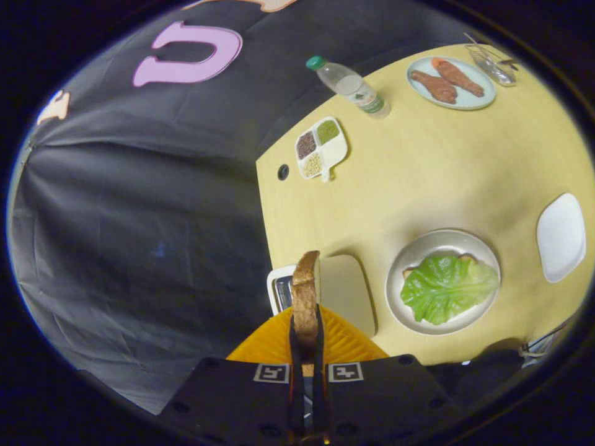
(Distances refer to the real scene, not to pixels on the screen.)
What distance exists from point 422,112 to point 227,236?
805 millimetres

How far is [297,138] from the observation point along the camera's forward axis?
567 millimetres

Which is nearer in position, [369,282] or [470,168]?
[470,168]

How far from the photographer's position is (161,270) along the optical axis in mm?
612

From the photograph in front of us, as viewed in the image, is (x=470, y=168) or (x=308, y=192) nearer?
(x=470, y=168)

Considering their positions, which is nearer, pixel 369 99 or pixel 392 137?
pixel 369 99

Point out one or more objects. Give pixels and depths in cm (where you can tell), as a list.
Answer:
- small divided dish (321,148): 49.1 cm
- table (434,179): 30.4 cm
- white square-ish tray (561,238)
- bottom bread (408,271): 31.8 cm
- water bottle (349,85)
- pale beige board (348,291): 33.2 cm

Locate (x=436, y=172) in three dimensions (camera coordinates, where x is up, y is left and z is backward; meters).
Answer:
(0.111, -0.253, -0.302)

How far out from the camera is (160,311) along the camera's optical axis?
1.847 ft

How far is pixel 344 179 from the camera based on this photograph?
1.506ft

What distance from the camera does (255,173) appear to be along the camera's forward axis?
0.887 meters

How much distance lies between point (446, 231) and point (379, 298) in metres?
0.211

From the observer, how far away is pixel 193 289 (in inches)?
26.32

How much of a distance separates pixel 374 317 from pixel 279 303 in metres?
0.213

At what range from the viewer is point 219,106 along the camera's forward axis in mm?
551

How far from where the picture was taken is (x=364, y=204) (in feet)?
1.378

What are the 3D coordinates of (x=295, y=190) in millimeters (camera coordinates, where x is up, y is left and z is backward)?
(109, 5, -587)

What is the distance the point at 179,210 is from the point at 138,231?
0.634ft
